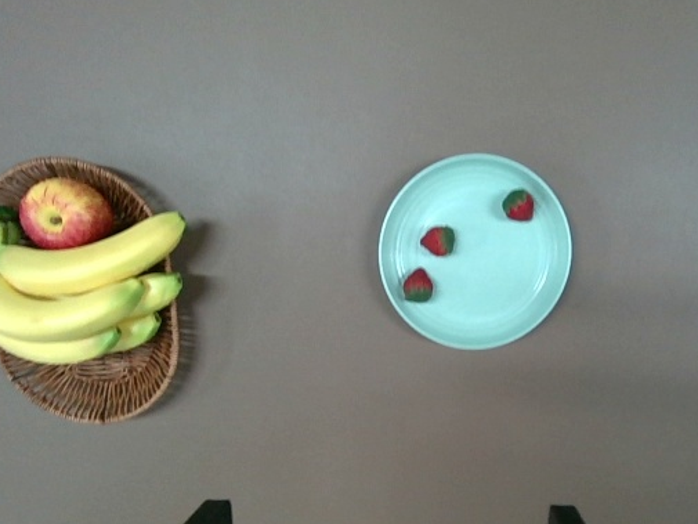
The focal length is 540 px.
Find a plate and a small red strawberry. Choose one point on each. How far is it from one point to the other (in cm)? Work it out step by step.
Plate: pixel (501, 279), depth ≈ 58.0 cm
Small red strawberry: pixel (520, 202), depth ≈ 53.8 cm
Difference across the image ≈ 7.5 cm
Depth difference = 58.0 - 53.8 = 4.2 cm
Straight-line distance = √(difference across the image² + depth difference²) = √(7.5² + 4.2²) = 8.6 cm
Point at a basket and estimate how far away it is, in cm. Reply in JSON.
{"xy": [111, 389], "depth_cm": 60.0}
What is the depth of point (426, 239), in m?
0.548
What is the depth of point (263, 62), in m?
0.537
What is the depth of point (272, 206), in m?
0.568
